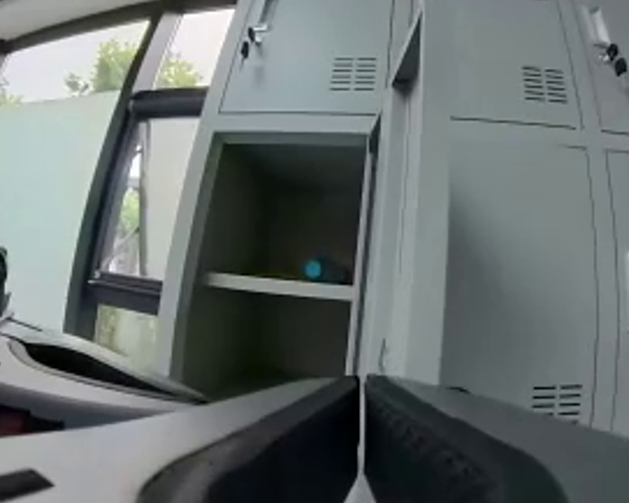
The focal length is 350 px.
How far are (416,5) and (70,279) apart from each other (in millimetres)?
1559

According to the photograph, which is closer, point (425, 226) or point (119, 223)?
point (425, 226)

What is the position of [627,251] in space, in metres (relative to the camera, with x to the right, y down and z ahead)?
(0.405, 0.012, 0.352)

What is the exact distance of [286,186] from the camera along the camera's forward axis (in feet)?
2.692

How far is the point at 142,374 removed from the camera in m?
0.159

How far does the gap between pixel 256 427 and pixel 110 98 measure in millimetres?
1990

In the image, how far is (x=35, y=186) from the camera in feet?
5.297

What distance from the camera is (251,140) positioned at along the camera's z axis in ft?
1.690

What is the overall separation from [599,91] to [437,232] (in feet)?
1.534

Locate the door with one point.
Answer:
(398, 198)

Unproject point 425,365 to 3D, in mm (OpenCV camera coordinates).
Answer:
(57, 61, 175)

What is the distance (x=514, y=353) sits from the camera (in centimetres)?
37.2

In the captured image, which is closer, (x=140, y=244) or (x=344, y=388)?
(x=344, y=388)

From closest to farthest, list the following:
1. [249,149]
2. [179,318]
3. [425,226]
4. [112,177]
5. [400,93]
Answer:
1. [425,226]
2. [400,93]
3. [179,318]
4. [249,149]
5. [112,177]

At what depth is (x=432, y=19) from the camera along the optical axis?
208mm

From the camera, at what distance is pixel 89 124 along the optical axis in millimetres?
1583

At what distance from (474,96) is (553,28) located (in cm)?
21.1

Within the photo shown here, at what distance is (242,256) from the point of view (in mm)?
698
